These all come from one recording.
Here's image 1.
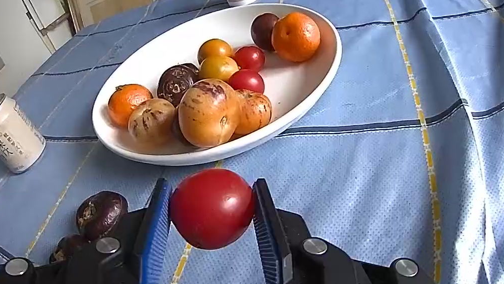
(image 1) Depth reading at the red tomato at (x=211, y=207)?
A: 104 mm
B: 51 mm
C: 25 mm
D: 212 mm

A: 104 mm

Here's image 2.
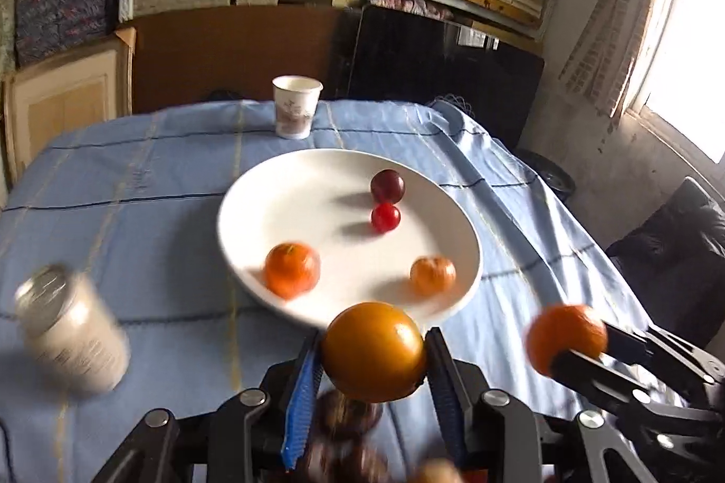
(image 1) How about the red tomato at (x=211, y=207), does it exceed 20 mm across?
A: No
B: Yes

B: Yes

